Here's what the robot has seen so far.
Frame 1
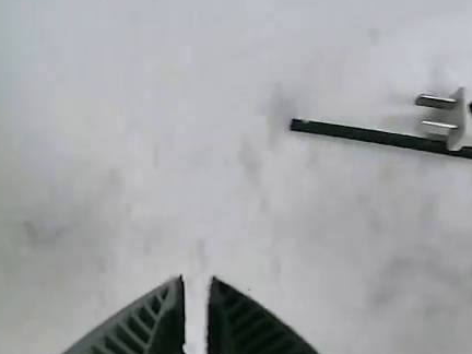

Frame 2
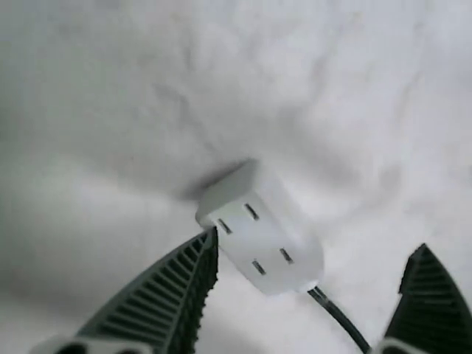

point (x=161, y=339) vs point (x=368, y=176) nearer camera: point (x=161, y=339)
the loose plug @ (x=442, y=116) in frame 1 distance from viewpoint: 214 mm
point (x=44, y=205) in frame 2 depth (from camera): 134 mm
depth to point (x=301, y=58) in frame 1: 223 mm
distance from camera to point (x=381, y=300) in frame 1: 202 mm
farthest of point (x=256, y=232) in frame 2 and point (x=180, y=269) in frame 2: point (x=256, y=232) in frame 2
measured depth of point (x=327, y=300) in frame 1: 203 mm
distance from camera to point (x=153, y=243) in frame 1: 211 mm
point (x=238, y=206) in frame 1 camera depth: 212 mm
